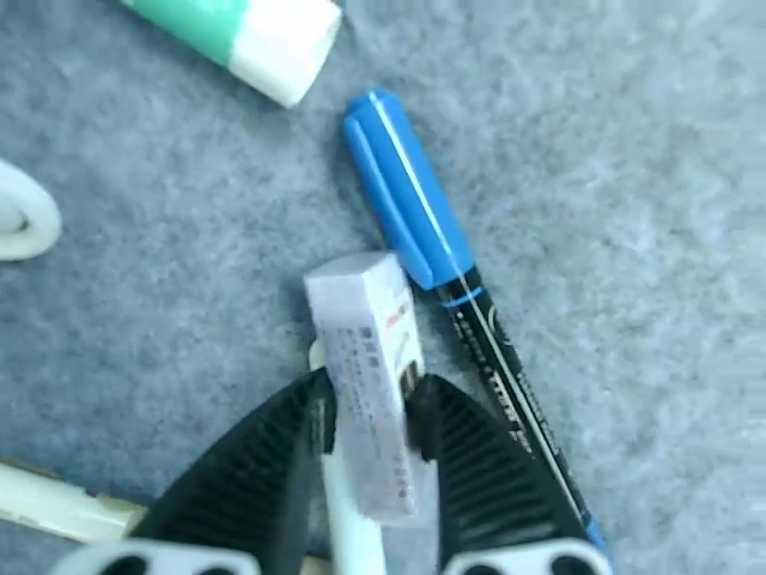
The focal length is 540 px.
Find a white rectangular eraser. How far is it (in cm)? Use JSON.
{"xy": [360, 296], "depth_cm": 10.1}
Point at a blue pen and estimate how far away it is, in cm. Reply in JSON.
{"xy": [402, 191], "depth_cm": 10.5}
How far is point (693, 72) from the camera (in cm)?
11.0
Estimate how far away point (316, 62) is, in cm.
10.0
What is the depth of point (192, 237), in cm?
11.6
